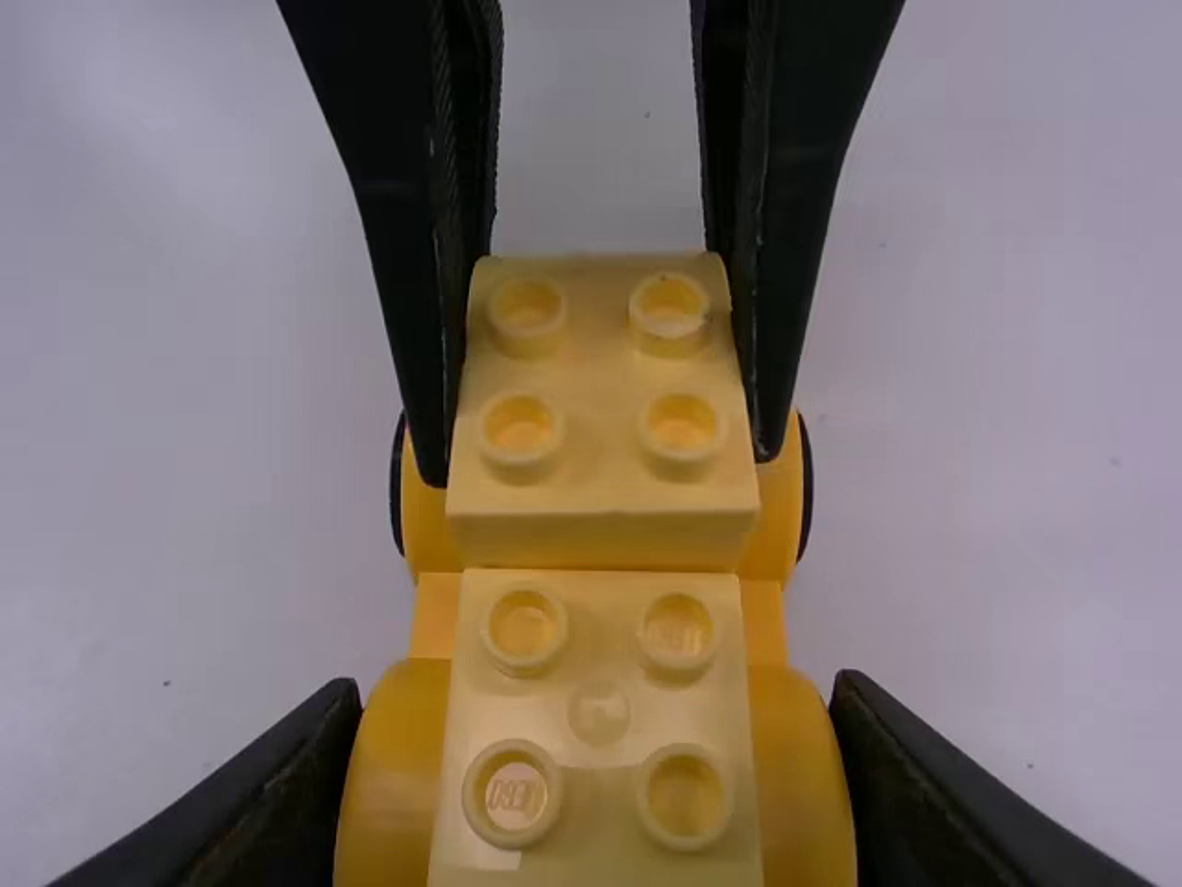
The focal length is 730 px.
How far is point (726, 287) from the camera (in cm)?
9.0
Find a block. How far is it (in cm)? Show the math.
Location: (601, 765)
Endpoints: (446, 728), (750, 728)
Apparent span = 750 - 446 = 304 px
Real span ≈ 3.1 cm
Distance from the camera = focal length * real span / apparent span = 730 * 3.1 / 304 = 7.4 cm
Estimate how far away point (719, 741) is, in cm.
7.3
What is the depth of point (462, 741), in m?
0.073
